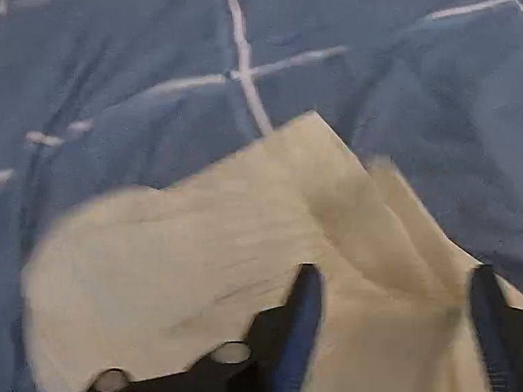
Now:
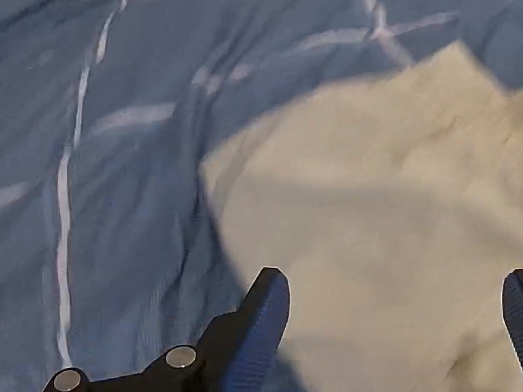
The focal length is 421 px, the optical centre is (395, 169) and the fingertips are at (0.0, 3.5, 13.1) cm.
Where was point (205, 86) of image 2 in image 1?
[41, 149]
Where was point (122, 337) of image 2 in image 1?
out of view
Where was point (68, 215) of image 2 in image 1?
out of view
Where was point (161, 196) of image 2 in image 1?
out of view
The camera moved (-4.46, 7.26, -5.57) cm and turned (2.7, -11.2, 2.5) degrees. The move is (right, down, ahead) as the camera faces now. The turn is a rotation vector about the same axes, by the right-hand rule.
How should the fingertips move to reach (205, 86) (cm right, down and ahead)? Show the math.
In image 1: (41, 149)
Lens distortion: large, but it mostly cancels out here
Corrected for the turn = (41, 149) rotated by (-2.7, 11.2, -2.5) degrees = (163, 182)
Parallax in y = 182 - 86 = 96 px
Pixels from centre = 182 - 169 = 13 px
Depth = (focal length * move down - pixels from centre * move ahead) / parallax = (421 * 7.26 - 13 * (-5.57)) / 96 = (3056.46 - (-72.41)) / 96 = 3128.87 / 96 = 32.6 cm
Right of the camera ~ -16.1 cm
Down from the camera ~ -7.0 cm
Offset = (right, down, depth) - fingertips = (-16.1, -7.0, 32.6) - (0.0, 3.5, 13.1) = (-16.1, -10.5, 19.5) cm
Between the fingers? no
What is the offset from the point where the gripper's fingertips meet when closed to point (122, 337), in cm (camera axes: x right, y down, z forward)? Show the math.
In image 1: out of view, so can't triangulate
Depth ~ 18.0 cm
Right of the camera ~ -14.8 cm
Down from the camera ~ 9.1 cm
Offset = (right, down, depth) - fingertips = (-14.8, 9.1, 18.0) - (0.0, 3.5, 13.1) = (-14.8, 5.6, 4.9) cm
Between the fingers? no
